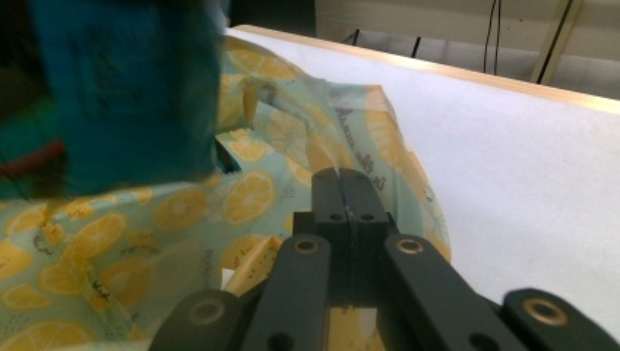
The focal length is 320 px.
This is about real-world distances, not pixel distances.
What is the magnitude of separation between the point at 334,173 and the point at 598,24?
1.435 m

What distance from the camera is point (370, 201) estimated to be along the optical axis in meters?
0.091

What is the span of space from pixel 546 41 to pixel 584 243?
130.7cm

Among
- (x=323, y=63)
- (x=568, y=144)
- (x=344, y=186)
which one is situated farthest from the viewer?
(x=323, y=63)

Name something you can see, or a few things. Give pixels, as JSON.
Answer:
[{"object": "blurred blue packet", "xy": [123, 94]}, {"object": "lemon fabric", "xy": [249, 190]}]

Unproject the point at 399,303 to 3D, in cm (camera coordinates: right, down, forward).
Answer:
(1.8, 2.5, 6.2)

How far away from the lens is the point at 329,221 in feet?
0.267

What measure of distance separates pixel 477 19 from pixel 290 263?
148.5 cm

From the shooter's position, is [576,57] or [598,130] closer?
[598,130]

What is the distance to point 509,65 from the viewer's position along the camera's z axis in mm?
1298

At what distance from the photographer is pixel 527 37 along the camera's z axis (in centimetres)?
119.0

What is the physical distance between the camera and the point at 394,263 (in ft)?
0.211

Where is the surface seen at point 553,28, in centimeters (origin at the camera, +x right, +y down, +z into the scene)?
(87.5, -52.6, 113.1)

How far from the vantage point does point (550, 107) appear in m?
0.299

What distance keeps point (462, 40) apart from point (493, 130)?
4.091 feet

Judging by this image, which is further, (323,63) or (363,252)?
(323,63)

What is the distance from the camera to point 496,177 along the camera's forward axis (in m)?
0.251

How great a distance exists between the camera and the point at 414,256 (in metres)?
0.066
